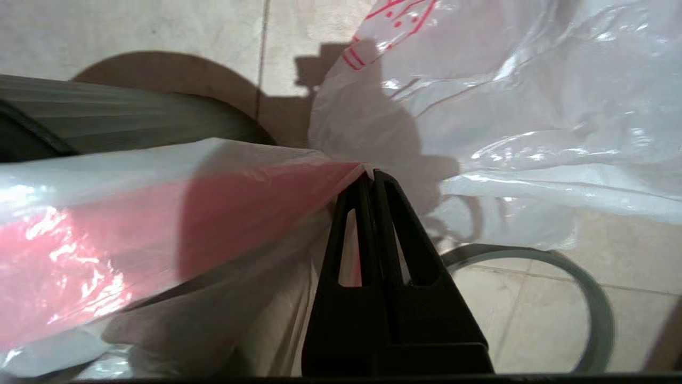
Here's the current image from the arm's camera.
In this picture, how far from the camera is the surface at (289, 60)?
30.6 cm
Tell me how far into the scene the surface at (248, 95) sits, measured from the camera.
31.3 cm
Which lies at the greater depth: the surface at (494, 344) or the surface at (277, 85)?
the surface at (494, 344)
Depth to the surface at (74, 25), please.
29.8 cm
